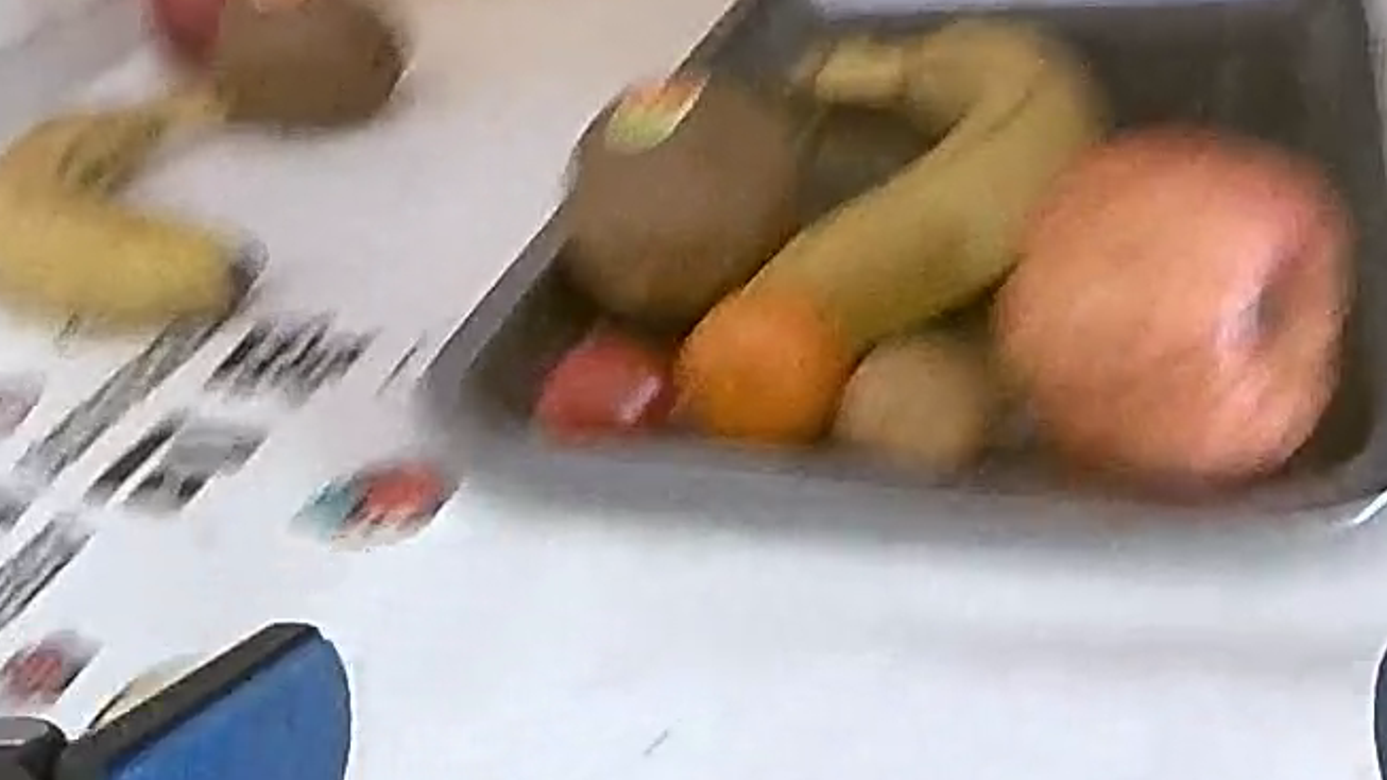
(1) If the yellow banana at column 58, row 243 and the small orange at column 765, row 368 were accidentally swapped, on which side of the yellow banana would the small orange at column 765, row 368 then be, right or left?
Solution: left
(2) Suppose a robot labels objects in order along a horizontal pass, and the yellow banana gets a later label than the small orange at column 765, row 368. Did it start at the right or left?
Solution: right
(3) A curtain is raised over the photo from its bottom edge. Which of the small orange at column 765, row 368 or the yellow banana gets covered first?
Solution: the small orange
